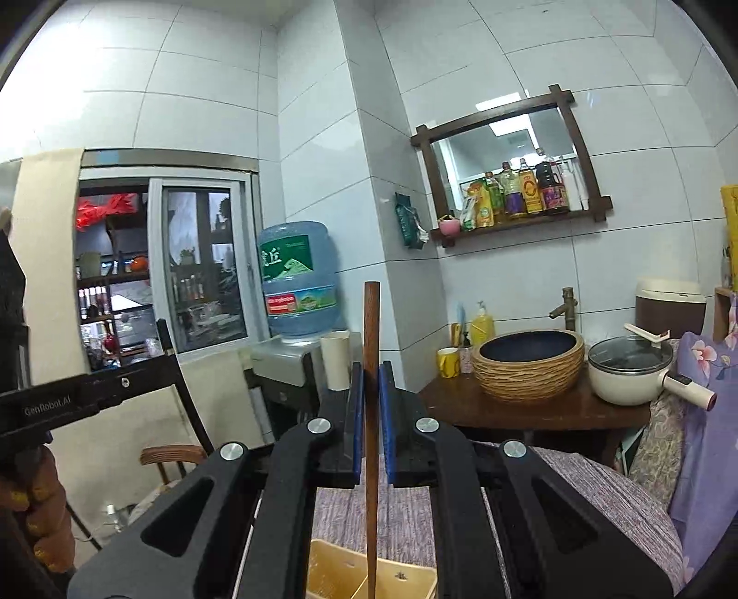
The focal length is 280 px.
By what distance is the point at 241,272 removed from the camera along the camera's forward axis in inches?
41.74

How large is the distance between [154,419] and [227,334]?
45.2 centimetres

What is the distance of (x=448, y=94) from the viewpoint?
1.04m

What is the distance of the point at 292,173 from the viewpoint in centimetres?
115.7

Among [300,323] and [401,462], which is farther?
[300,323]

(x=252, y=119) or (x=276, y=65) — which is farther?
(x=276, y=65)

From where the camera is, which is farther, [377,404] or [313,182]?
[313,182]

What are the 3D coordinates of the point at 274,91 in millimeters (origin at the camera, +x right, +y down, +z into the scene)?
(-517, -1116, 1174)

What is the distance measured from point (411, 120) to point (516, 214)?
71.3 cm

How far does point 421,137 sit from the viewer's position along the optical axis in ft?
3.74

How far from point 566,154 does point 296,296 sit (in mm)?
1142

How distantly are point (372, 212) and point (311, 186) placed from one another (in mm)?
346

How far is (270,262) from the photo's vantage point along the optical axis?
89.0 centimetres

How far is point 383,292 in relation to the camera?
0.94 m

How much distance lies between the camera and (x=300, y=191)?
3.719 feet

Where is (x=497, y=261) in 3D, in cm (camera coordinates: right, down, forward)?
(51.8, -14.9, 106.4)

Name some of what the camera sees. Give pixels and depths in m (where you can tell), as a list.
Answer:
- brown wooden chopstick (371, 415): 0.119 m
- purple striped cloth (600, 498)

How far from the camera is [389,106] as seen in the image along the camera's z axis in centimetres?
107.9
